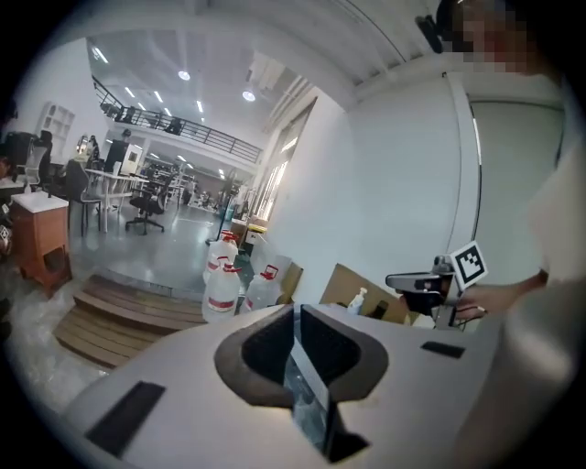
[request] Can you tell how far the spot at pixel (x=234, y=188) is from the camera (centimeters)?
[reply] 239.5 centimeters.
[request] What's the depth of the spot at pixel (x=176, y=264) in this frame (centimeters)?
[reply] 132.6 centimeters.
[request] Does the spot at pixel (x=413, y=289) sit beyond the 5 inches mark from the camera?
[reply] Yes.
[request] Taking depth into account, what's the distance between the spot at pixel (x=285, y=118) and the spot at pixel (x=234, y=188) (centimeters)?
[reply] 423.2 centimeters.
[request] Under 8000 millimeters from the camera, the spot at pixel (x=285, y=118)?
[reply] Yes.
